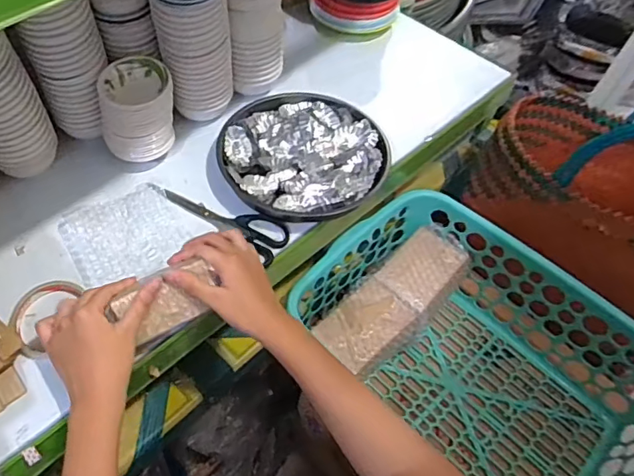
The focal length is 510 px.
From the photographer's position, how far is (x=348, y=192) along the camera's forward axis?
0.65 m

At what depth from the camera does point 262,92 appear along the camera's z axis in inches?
30.92

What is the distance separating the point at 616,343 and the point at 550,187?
8.53 inches

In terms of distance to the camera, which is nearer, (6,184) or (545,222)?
(6,184)

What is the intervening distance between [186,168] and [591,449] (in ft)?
2.18

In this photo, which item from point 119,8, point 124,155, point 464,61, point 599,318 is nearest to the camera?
point 119,8

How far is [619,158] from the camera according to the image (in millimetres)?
905

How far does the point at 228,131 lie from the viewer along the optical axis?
68.2cm

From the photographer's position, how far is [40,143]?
1.987ft

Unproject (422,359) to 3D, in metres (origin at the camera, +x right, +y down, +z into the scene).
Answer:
(0.151, 0.182, 0.789)

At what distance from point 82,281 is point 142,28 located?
315 millimetres

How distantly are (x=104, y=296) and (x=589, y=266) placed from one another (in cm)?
65.7

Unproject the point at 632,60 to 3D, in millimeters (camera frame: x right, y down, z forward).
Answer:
(460, -264, 871)

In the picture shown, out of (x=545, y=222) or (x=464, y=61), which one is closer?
(x=545, y=222)

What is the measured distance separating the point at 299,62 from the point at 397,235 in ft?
1.04

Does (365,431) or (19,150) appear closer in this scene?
(365,431)

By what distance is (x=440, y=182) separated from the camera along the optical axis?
903mm

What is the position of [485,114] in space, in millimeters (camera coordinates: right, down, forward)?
(275, -206, 937)

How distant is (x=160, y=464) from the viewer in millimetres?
789

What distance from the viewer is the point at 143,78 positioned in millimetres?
625

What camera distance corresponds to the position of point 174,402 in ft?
2.04

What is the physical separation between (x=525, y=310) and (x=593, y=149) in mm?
245

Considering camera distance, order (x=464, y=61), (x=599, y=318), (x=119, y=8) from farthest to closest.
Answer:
(x=464, y=61) → (x=599, y=318) → (x=119, y=8)
